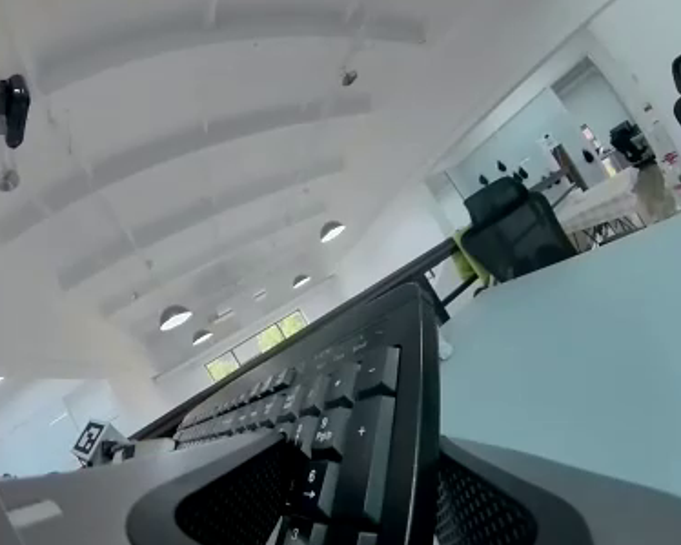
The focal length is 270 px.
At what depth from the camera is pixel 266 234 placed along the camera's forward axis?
562.5cm

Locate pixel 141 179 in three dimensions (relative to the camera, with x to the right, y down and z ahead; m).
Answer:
(-2.409, -1.166, 2.910)

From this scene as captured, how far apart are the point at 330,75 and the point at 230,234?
3.132 meters

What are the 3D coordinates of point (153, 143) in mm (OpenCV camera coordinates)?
(-2096, -1490, 2685)

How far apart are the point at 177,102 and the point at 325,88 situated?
1861 mm

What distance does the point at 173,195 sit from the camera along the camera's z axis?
3469 mm

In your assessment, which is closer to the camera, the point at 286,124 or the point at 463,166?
the point at 286,124

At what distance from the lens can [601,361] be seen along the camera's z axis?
0.267 m

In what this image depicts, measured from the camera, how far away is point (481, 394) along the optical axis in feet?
1.307

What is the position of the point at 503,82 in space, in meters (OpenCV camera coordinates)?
(1.830, -2.243, 2.586)

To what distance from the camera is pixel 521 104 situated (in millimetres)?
3712

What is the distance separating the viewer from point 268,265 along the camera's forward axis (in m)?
6.539

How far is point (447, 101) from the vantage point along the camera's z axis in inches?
129.81

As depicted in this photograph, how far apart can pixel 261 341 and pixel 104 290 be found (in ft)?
12.539

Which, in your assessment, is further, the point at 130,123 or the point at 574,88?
the point at 574,88

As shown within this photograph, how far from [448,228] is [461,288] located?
3.687 meters

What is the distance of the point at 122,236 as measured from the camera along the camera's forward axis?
10.963ft

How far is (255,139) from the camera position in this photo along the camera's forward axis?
140.31 inches

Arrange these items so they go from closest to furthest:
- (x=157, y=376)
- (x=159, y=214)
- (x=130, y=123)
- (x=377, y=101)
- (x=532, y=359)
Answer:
(x=532, y=359)
(x=130, y=123)
(x=159, y=214)
(x=377, y=101)
(x=157, y=376)

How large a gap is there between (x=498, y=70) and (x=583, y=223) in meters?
2.463

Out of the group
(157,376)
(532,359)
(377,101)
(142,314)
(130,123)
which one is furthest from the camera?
(157,376)

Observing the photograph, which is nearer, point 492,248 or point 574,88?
point 492,248

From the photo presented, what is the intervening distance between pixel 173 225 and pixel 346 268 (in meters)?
4.041
